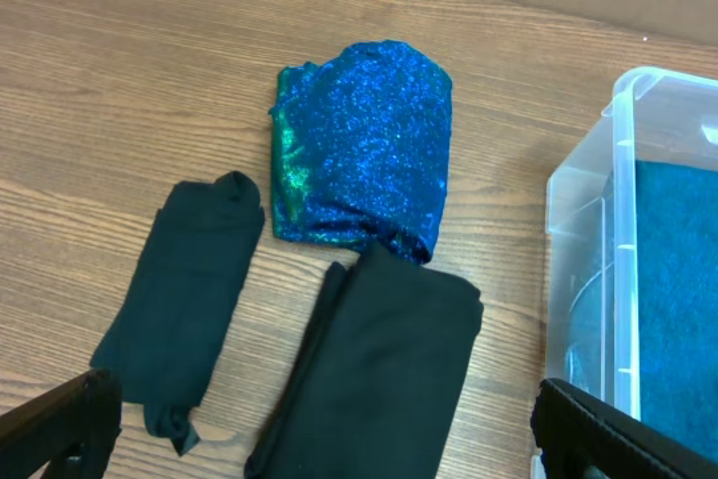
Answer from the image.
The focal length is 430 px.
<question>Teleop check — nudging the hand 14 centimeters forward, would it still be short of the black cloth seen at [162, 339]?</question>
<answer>Yes.</answer>
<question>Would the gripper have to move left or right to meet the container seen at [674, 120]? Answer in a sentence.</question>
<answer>With the gripper as reference, the container seen at [674, 120] sits to the right.</answer>
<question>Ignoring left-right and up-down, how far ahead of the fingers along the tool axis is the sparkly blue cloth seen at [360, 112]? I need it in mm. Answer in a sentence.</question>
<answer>The approach depth from the fingertips to the sparkly blue cloth seen at [360, 112] is about 317 millimeters.</answer>
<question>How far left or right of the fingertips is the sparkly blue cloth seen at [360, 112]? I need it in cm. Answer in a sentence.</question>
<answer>In the left-right direction, the sparkly blue cloth seen at [360, 112] is displaced from the claw by 3.1 centimeters to the right.</answer>
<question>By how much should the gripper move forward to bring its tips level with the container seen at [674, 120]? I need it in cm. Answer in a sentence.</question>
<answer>In the gripper's forward direction, the gap from the tips to the container seen at [674, 120] measures 29.0 centimeters.</answer>
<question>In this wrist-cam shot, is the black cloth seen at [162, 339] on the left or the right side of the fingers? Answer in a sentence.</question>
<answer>Horizontally, the black cloth seen at [162, 339] is offset from the gripper to the left.</answer>
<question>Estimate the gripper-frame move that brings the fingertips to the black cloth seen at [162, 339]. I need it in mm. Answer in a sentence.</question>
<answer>Measured from the fingertips in the end effector's frame, the black cloth seen at [162, 339] lies 133 millimeters to the left, 156 millimeters down and 210 millimeters forward.</answer>
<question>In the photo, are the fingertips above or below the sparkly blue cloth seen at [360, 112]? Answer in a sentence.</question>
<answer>In the photo, the fingertips are below the sparkly blue cloth seen at [360, 112].</answer>
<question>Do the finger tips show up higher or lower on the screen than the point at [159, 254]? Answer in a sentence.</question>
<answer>In the shot, the finger tips appear lower than the point at [159, 254].</answer>
